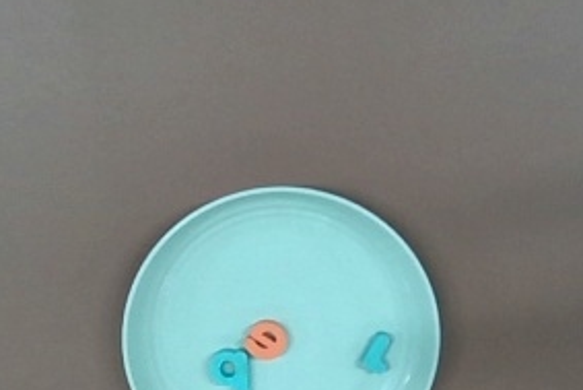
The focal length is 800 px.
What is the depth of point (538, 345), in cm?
53.0
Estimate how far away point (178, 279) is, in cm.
50.3
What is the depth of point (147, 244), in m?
0.50
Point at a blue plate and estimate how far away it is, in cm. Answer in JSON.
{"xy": [295, 256], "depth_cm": 50.4}
